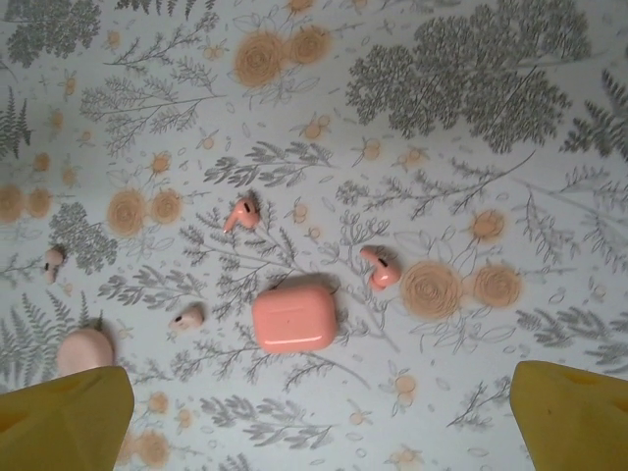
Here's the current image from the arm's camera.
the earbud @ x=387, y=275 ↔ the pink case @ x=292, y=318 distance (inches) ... 2.8
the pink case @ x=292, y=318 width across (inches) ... 2.3
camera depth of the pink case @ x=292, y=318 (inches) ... 10.3
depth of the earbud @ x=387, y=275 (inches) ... 9.9
